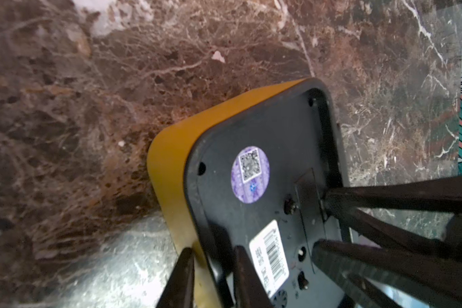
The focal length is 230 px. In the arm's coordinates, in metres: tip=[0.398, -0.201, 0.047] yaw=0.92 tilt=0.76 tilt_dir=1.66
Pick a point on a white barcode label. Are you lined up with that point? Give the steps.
White barcode label: at (265, 244)
Going straight down, the gripper lands at: (211, 258)
Offset right in the image ≈ 0.028 m
Offset up in the image ≈ 0.000 m
Image right, in the arm's axes = (cos(yaw), sin(yaw)) = (cos(0.92), sin(0.92)) = (0.606, 0.796)
Image up, in the arm's axes = (-sin(yaw), cos(yaw)) = (-0.796, 0.606)
Move = offset right × image right + offset up × image up = 0.028 × (0.606, 0.796) + 0.000 × (-0.796, 0.606) = (0.017, 0.022) m
Goal = tip + move = (0.398, -0.201) + (0.017, 0.022) = (0.415, -0.179) m
Length of the move = √(0.017² + 0.022²) = 0.028 m
Lined up (within 0.02 m)? 0.028 ≥ 0.02, so no
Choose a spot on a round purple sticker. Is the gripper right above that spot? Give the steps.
Round purple sticker: at (249, 171)
Going straight down, the gripper lands at: (211, 258)
Offset right in the image ≈ 0.017 m
Offset up in the image ≈ 0.033 m
Image right, in the arm's axes = (cos(yaw), sin(yaw)) = (cos(0.92), sin(0.92)) = (0.606, 0.796)
Image up, in the arm's axes = (-sin(yaw), cos(yaw)) = (-0.796, 0.606)
Move = offset right × image right + offset up × image up = 0.017 × (0.606, 0.796) + 0.033 × (-0.796, 0.606) = (-0.016, 0.034) m
Goal = tip + move = (0.398, -0.201) + (-0.016, 0.034) = (0.382, -0.167) m
Length of the move = √((-0.016)² + 0.034²) = 0.038 m
Lined up (within 0.02 m)? 0.038 ≥ 0.02, so no
